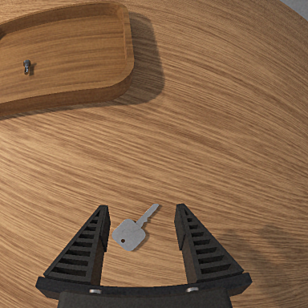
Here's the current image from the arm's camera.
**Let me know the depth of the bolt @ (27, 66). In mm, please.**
189

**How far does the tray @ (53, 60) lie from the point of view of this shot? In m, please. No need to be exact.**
0.21

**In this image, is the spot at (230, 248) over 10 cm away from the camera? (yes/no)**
yes

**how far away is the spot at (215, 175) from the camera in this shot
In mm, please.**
201

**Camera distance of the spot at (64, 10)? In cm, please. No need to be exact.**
21

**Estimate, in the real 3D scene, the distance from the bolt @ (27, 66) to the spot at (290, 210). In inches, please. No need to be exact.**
16

